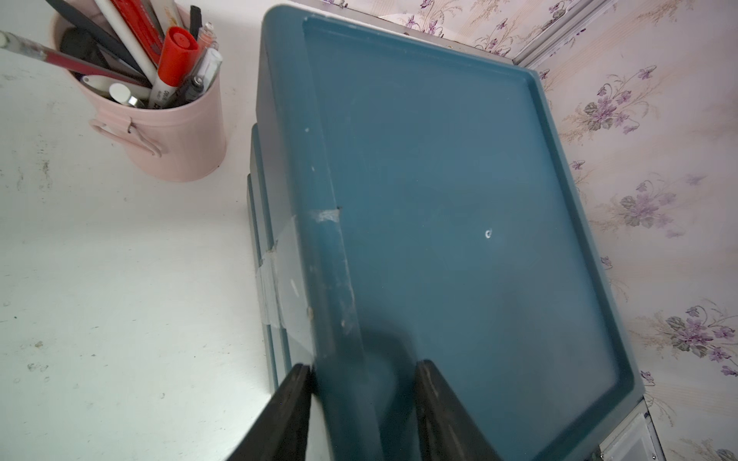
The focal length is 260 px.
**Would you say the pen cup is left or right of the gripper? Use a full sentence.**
To bring the tool in line with the pen cup, nudge it left.

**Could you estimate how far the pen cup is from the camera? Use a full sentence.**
The pen cup lies at roughly 210 millimetres from the camera.

